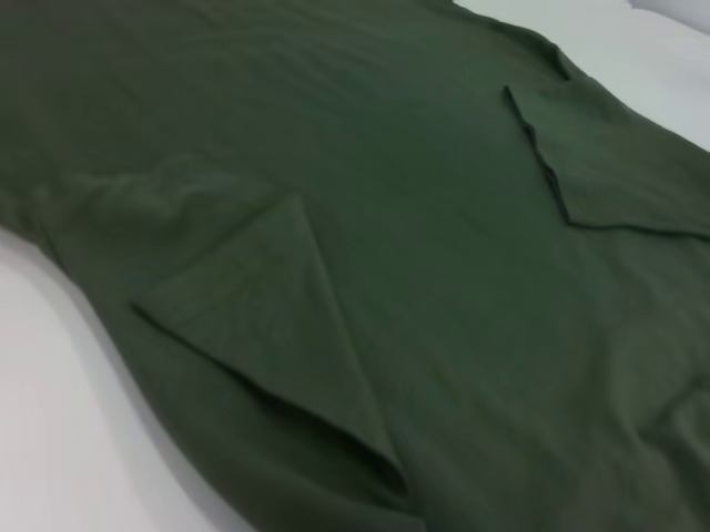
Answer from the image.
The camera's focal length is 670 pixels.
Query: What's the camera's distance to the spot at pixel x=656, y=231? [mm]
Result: 411 millimetres
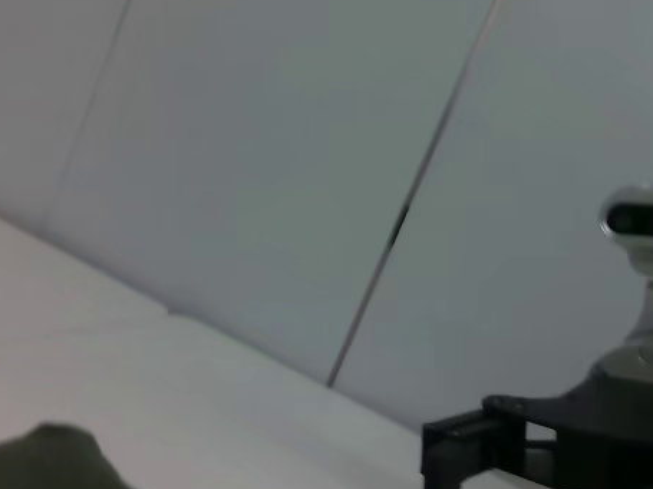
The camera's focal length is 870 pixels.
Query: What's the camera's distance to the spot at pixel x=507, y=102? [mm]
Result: 829 millimetres
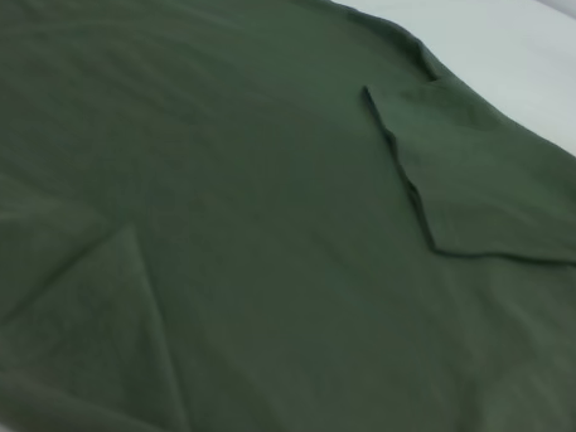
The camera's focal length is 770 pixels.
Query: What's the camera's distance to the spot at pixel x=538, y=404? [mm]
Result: 337 millimetres
